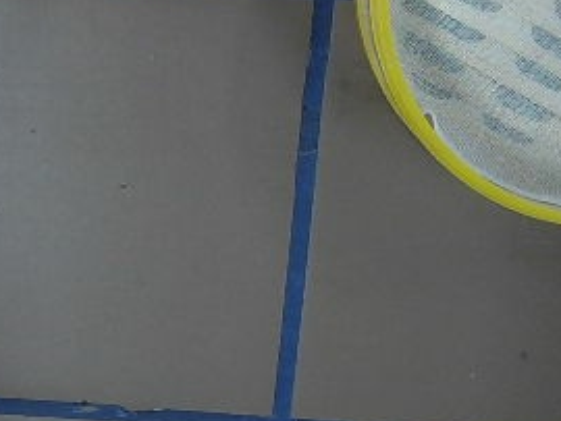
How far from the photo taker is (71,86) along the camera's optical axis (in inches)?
18.94

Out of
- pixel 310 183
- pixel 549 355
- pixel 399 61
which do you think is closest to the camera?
pixel 399 61

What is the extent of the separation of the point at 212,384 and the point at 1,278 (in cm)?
12.7

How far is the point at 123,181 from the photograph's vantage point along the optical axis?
0.498 metres

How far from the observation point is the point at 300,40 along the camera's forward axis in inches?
18.83

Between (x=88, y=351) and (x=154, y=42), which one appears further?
(x=88, y=351)

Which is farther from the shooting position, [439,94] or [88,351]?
[88,351]

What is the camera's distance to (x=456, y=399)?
54.3cm

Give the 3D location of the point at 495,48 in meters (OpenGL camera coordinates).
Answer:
(0.102, 0.077, -0.457)

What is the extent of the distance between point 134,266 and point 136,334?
0.039 metres

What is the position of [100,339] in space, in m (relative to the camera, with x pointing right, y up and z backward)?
(-0.097, -0.069, -0.525)

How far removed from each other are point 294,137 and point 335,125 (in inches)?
0.87

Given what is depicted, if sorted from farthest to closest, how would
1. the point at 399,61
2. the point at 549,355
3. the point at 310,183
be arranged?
the point at 549,355 → the point at 310,183 → the point at 399,61

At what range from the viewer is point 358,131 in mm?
494

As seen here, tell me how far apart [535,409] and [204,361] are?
18.2 centimetres

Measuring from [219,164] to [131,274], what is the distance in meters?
0.076

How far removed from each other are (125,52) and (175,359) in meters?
0.169

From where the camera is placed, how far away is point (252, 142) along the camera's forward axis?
1.620 ft

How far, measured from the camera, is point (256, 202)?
0.504 metres

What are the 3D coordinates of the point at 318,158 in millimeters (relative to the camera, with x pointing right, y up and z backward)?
(20, 27, -498)

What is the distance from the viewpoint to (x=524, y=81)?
46.3 cm

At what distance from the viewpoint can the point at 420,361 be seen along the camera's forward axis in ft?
1.755

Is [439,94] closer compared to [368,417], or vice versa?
[439,94]
